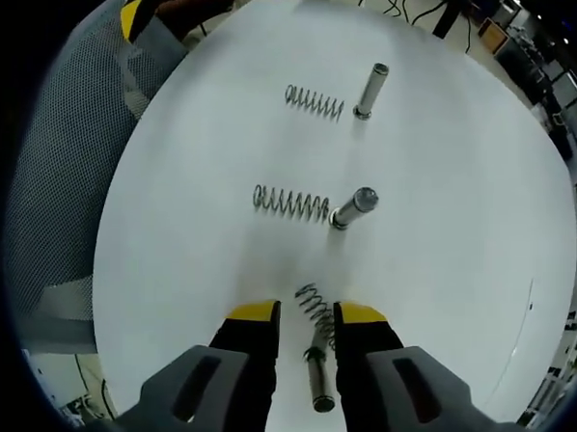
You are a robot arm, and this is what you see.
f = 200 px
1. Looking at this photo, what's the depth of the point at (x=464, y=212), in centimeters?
14.0 centimeters
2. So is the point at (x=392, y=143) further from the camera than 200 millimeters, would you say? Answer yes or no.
no
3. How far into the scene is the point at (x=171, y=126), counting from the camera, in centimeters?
16.4 centimeters
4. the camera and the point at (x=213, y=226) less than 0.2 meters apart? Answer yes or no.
yes
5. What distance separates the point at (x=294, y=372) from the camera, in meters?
0.122 meters
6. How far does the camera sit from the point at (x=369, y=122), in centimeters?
15.8 centimeters
